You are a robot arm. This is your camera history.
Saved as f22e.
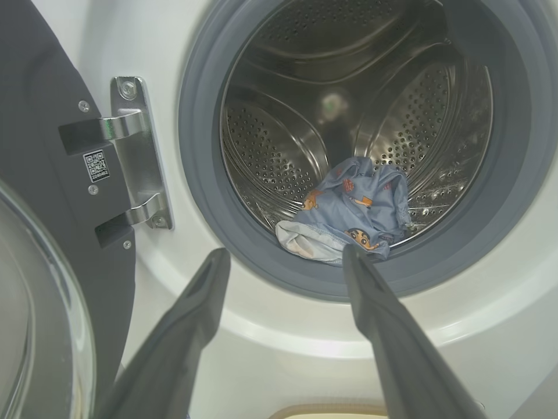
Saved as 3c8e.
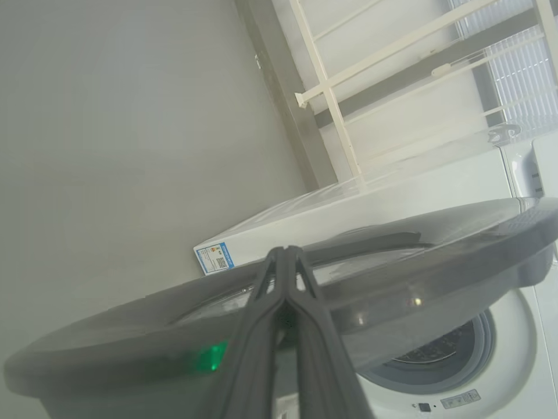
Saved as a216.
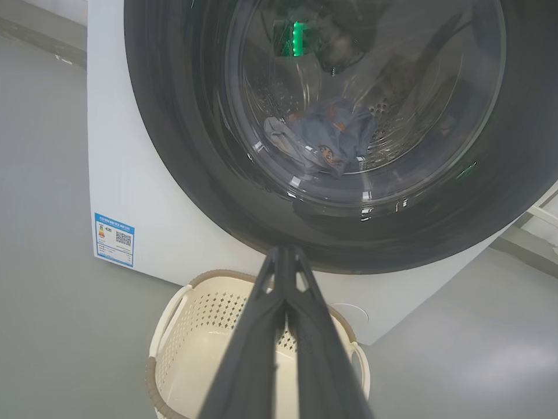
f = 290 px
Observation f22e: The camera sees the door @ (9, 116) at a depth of 0.154 meters.
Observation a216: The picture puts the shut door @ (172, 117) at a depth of 0.331 meters.
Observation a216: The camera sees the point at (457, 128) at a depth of 0.324 meters.
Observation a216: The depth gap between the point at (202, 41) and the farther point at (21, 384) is 0.065 meters.
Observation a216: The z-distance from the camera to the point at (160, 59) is 0.300 meters.
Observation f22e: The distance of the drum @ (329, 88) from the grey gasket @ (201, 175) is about 0.362 meters.
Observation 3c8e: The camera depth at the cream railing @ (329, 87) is 1.178 meters.
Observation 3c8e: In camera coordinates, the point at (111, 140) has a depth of 0.718 meters.
